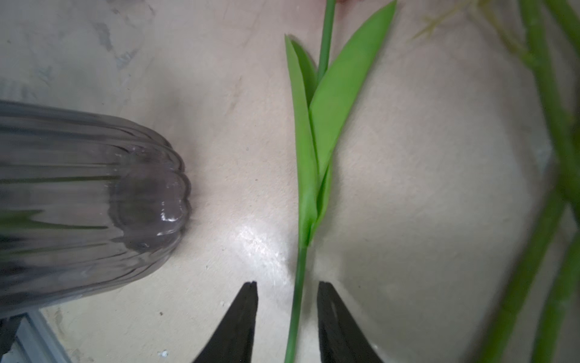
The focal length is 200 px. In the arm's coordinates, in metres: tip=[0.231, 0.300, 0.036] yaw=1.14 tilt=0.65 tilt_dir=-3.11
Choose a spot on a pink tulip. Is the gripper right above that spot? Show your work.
Pink tulip: at (297, 302)
Spot straight below the gripper: (298, 282)
Offset right in the picture ≈ -0.002 m
Offset up in the picture ≈ -0.011 m
Picture right, in the arm's axes = (cos(yaw), sin(yaw)) = (cos(1.14), sin(1.14)) = (0.418, 0.909)
Picture up, in the arm's axes = (-sin(yaw), cos(yaw)) = (-0.909, 0.418)
Move = offset right · picture right + offset up · picture up = -0.002 · (0.418, 0.909) + (-0.011) · (-0.909, 0.418) = (0.009, -0.006) m
Target = tip + move = (0.231, 0.300) + (0.009, -0.006) = (0.240, 0.294) m
Distance to move = √(0.009² + (-0.006)²) = 0.011 m
Lined up (within 0.02 m)? 0.011 < 0.02, so yes
